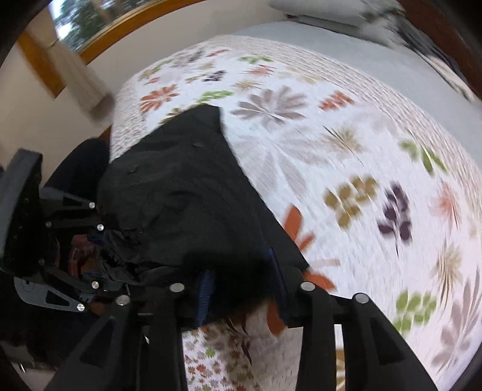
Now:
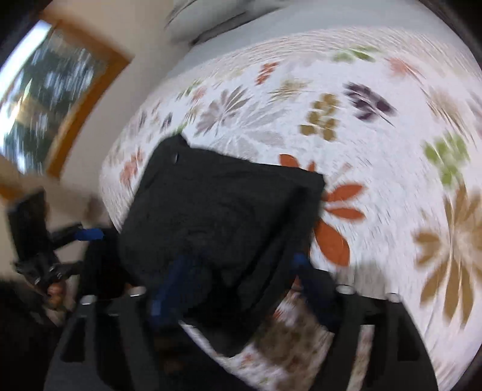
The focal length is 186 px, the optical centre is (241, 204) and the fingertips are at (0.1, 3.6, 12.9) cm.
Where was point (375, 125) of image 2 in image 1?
[384, 242]
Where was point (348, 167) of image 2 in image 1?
[335, 263]
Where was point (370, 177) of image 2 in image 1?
[345, 284]
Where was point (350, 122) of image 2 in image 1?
[369, 224]
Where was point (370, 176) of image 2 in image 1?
[345, 283]
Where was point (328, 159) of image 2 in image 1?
[327, 243]
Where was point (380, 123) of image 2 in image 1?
[389, 244]
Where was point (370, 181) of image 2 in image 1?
[342, 287]
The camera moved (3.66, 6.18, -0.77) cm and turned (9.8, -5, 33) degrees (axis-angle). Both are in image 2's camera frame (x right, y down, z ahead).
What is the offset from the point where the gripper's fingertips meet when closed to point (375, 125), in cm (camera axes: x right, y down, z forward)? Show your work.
Same point in image 1: (384, 242)
Lens distortion: too large to triangulate
Depth ≈ 16.7 cm
Right of the camera ≈ 16.3 cm
Down from the camera ≈ -9.5 cm
From the fingertips = (right, down, depth) − fingertips = (16.3, -9.5, 16.7) − (0.1, 3.6, 12.9) = (16.2, -13.1, 3.8) cm
Is that point where the fingertips would close? no
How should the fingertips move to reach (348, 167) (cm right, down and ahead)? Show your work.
Same point in image 1: (335, 263)
Lens distortion: too large to triangulate
Depth ≈ 17.6 cm
Right of the camera ≈ 11.7 cm
Down from the camera ≈ -4.0 cm
From the fingertips = (right, down, depth) − fingertips = (11.7, -4.0, 17.6) − (0.1, 3.6, 12.9) = (11.6, -7.6, 4.7) cm
Is that point where the fingertips would close? no
